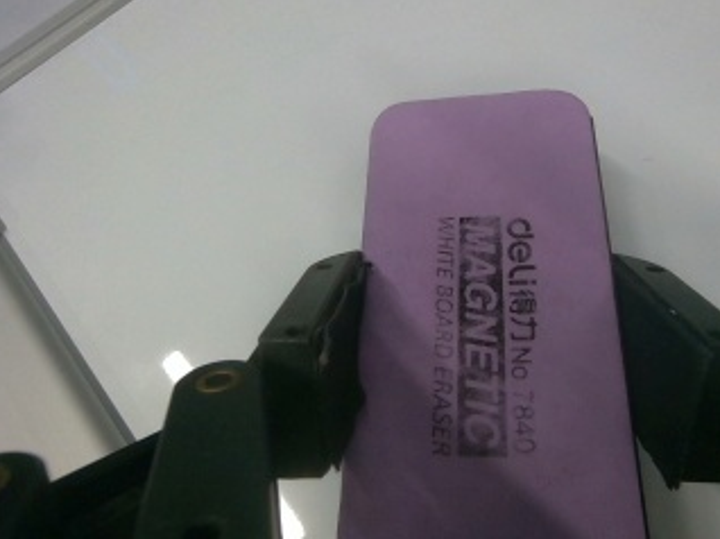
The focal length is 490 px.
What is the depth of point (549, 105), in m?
0.10
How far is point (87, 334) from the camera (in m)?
0.14
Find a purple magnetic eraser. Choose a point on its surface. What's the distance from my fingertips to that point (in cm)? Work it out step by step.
Where the fingertips would meet: at (472, 295), depth ≈ 11.2 cm
Purple magnetic eraser: at (490, 456), depth ≈ 7.5 cm
Ahead = object depth - fingertip depth = 7.5 - 11.2 = -3.7 cm
Right of the fingertips ≈ 0.0 cm
Down from the fingertips ≈ 2.2 cm
Distance = √(ahead² + right² + down²) = √((-3.7)² + 0.0² + 2.2²) = 4.3 cm
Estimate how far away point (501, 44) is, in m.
0.16
